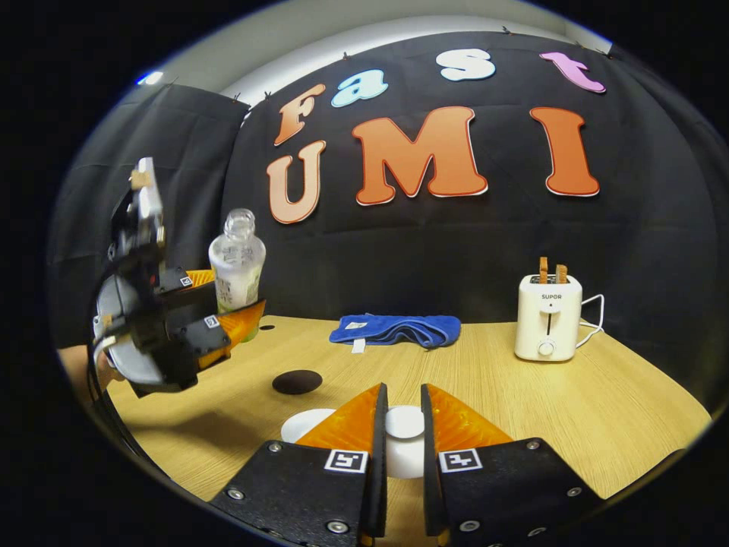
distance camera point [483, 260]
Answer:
55.8 cm.
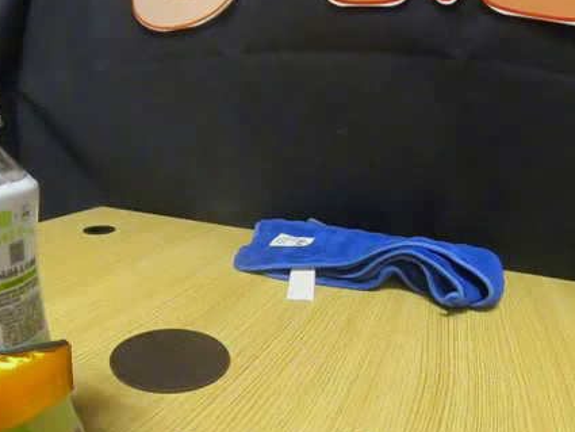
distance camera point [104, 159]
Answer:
86.0 cm.
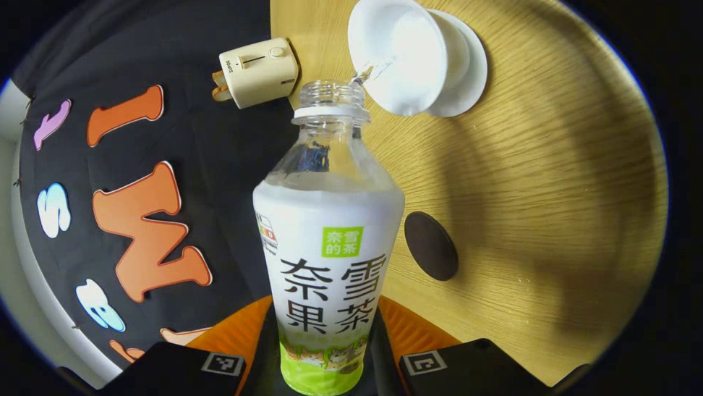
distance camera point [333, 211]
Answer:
7.0 cm.
